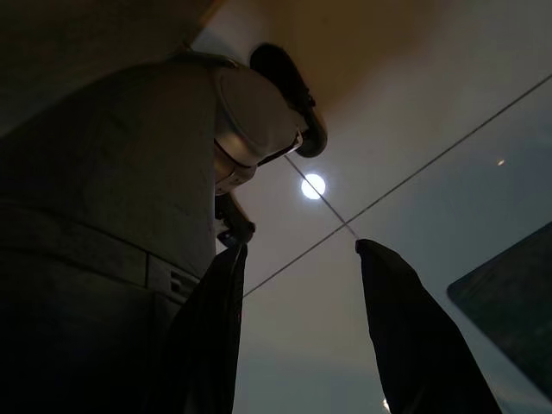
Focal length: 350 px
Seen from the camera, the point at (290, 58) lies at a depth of 21 in.
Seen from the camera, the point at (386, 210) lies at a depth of 23 in.
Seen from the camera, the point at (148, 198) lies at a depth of 4 in.
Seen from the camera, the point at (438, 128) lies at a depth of 21 in.
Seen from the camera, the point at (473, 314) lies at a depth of 24 in.
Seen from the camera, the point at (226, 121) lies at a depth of 9 in.
